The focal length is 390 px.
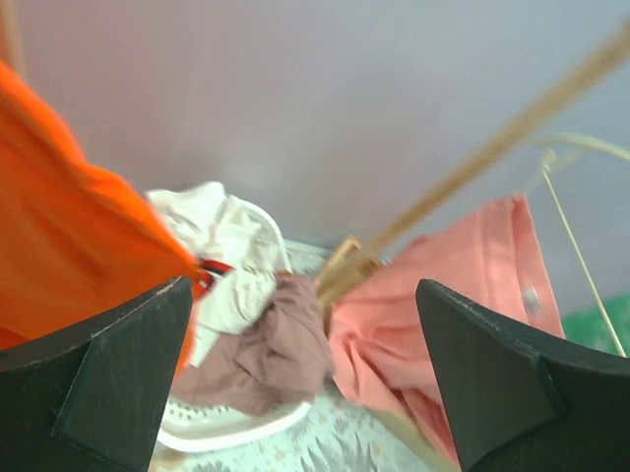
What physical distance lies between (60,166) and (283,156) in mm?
443

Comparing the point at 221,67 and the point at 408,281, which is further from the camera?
the point at 408,281

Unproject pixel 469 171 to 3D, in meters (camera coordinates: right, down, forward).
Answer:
(0.176, -0.074, 0.418)

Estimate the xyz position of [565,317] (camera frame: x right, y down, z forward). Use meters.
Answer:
(0.543, 0.163, 0.802)

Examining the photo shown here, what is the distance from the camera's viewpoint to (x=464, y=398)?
0.107 m

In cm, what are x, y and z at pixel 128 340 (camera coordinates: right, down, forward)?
(-4.5, 2.6, 9.8)

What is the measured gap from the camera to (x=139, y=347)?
104 mm

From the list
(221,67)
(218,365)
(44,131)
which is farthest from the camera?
(218,365)

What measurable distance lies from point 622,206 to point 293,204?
599 millimetres

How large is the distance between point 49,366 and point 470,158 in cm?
43.1

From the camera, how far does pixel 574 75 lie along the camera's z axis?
325 millimetres

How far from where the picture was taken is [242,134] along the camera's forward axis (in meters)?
0.560

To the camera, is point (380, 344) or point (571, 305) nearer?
point (380, 344)

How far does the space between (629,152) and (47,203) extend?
71.6cm

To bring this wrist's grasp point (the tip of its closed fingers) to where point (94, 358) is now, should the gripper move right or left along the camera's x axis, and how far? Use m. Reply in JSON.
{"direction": "left", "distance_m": 0.044}

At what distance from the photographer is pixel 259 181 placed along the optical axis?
2.123ft

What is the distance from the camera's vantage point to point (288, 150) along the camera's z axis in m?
0.593

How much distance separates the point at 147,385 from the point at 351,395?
1.802 ft

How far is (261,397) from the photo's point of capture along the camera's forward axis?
0.565 metres

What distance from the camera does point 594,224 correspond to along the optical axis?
0.739 m

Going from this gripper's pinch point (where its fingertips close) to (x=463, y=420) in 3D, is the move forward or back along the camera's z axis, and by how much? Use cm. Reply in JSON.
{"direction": "back", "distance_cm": 4.3}

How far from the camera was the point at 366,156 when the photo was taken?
613 mm

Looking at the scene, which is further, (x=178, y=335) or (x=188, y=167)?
(x=188, y=167)

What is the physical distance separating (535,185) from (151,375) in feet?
2.293

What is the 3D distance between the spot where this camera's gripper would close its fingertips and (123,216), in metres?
0.105

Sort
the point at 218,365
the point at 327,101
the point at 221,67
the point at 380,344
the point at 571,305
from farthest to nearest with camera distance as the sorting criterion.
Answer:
the point at 571,305, the point at 380,344, the point at 218,365, the point at 327,101, the point at 221,67

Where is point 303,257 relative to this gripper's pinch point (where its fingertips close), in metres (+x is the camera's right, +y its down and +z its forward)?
(-0.006, 0.017, 0.615)
